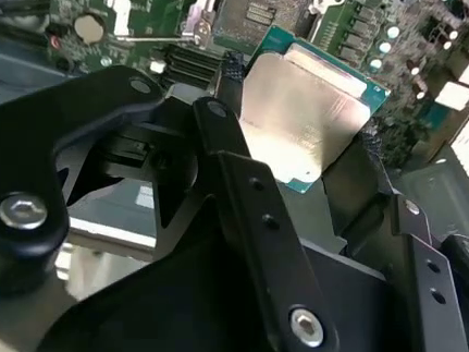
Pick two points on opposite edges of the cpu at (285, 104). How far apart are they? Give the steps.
Real span: about 4.3 cm
Edges: (242, 77), (347, 144)
Span in the image = sqrt((347 - 242)^2 + (144 - 77)^2) = 125 px
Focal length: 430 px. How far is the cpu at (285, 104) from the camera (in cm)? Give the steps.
Depth = focal length * real span / span in the image = 430 * 4.3 / 125 = 14.8 cm
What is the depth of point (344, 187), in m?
0.144
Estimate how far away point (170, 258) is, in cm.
7.0
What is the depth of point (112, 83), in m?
0.099
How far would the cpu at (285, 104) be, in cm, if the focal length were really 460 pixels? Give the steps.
Depth = focal length * real span / span in the image = 460 * 4.3 / 125 = 15.8 cm
